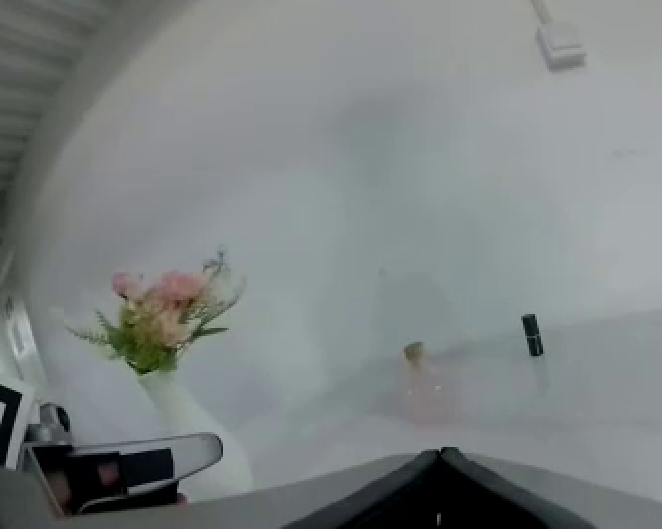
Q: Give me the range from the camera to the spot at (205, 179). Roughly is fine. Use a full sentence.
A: The camera's distance to the spot at (205, 179) comes out to 874 mm.
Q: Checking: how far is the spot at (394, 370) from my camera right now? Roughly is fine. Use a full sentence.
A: Measured from the camera, the spot at (394, 370) is 606 mm away.
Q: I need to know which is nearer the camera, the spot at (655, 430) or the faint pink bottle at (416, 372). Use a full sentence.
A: Of the faint pink bottle at (416, 372) and the spot at (655, 430), the one nearer the lens is the spot at (655, 430).
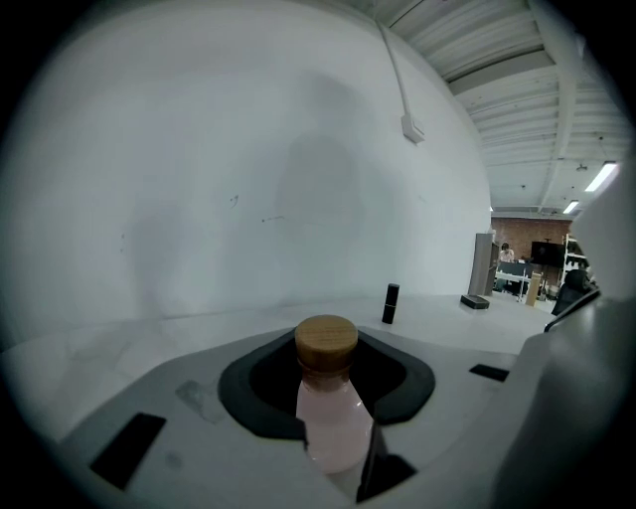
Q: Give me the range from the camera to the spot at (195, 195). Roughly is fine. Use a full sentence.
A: The camera's distance to the spot at (195, 195) comes out to 214 mm.
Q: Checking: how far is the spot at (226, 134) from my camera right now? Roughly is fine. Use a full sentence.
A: Measured from the camera, the spot at (226, 134) is 218 mm away.
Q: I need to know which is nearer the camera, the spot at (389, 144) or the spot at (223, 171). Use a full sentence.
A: Of the spot at (223, 171) and the spot at (389, 144), the one nearer the lens is the spot at (223, 171).
